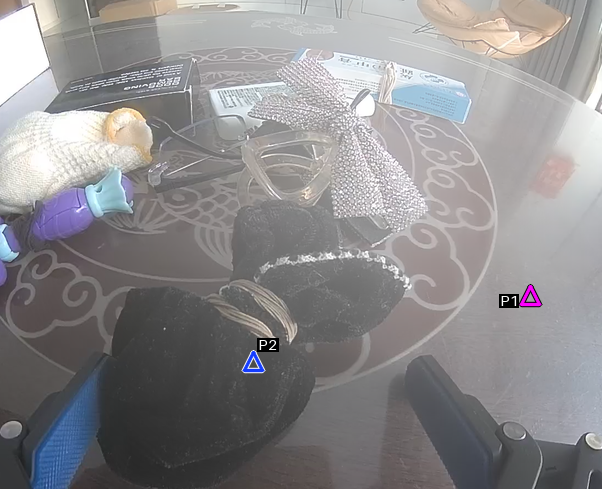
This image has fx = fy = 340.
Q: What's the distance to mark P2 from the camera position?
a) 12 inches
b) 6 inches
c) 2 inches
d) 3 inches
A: d) 3 inches
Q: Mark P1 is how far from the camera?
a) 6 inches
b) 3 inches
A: a) 6 inches
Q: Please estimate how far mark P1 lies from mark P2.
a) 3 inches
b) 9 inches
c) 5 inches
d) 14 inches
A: c) 5 inches
